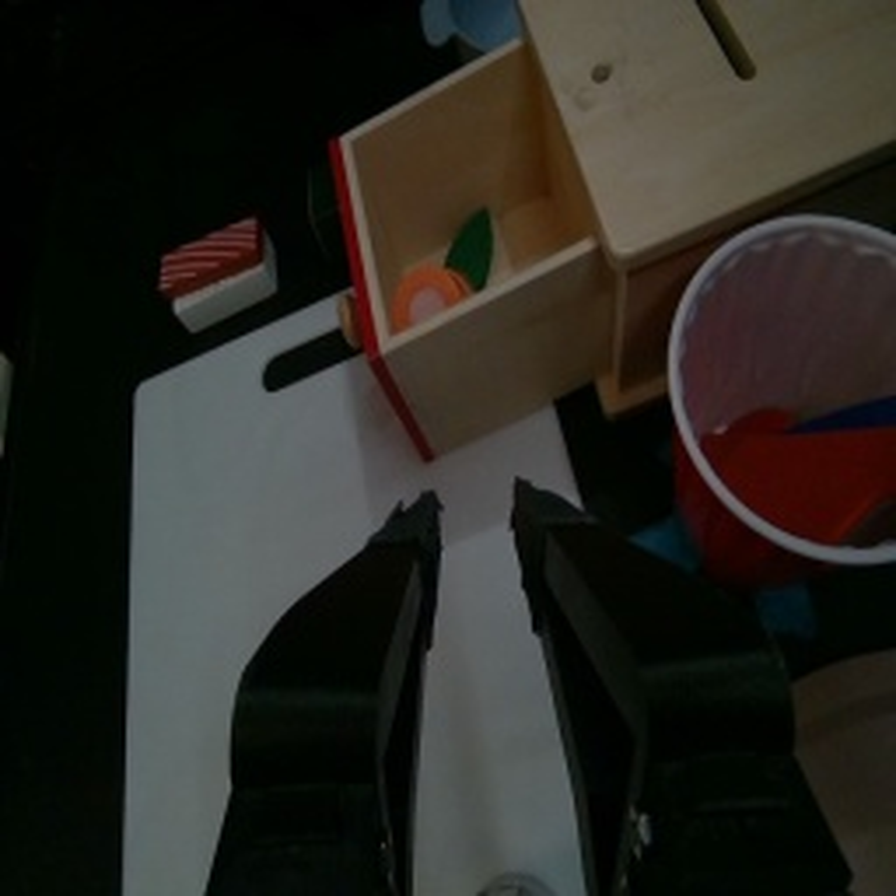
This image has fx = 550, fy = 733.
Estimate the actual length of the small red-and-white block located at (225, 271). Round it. 7 centimetres
